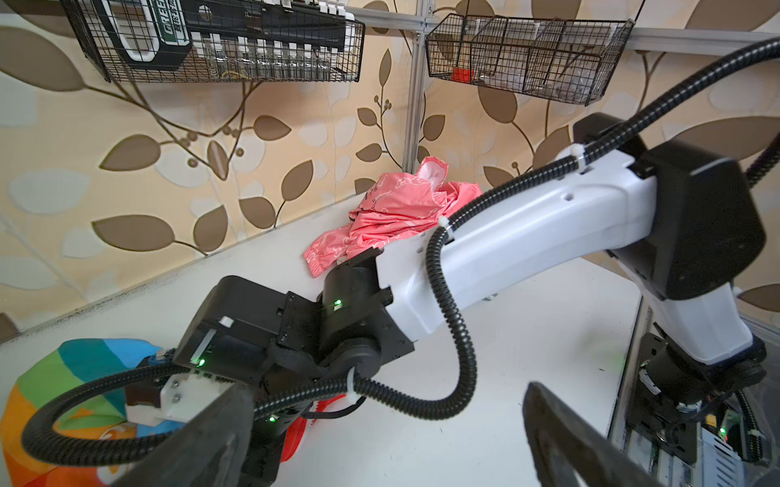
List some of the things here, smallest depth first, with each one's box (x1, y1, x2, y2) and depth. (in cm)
black wire basket: [61, 0, 365, 82]; 33.4 cm
black wire basket: [426, 14, 634, 105]; 51.2 cm
red object: [451, 67, 472, 83]; 66.2 cm

